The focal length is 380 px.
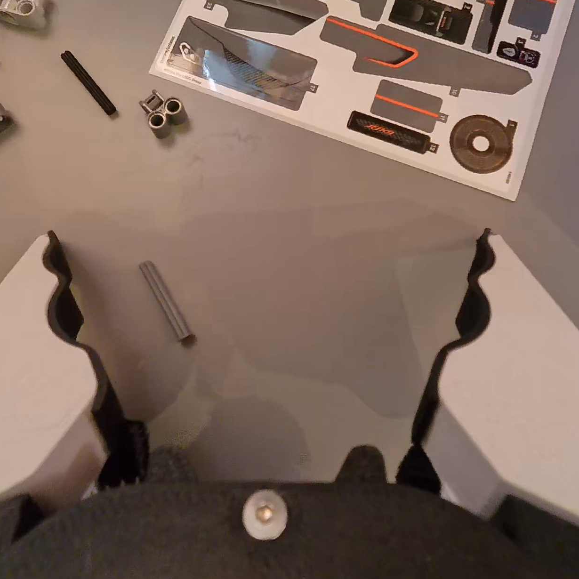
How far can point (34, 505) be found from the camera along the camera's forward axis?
0.190 ft

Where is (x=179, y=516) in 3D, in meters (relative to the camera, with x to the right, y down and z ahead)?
(-0.015, 0.029, 0.052)

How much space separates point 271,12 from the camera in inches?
5.72

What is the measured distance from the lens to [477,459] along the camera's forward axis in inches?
2.58

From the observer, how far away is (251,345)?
5.44 inches

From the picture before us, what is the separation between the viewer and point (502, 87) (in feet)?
0.487

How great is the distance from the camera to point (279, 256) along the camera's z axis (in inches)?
5.53

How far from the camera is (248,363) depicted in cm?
13.8

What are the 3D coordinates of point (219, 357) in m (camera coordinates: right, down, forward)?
(-0.026, 0.023, 0.137)

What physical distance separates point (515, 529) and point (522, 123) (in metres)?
0.146

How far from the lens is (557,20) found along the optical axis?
5.95 inches

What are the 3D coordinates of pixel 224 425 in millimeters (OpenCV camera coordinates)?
(-24, 46, 136)

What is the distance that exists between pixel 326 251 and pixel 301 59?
79mm

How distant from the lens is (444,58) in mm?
148
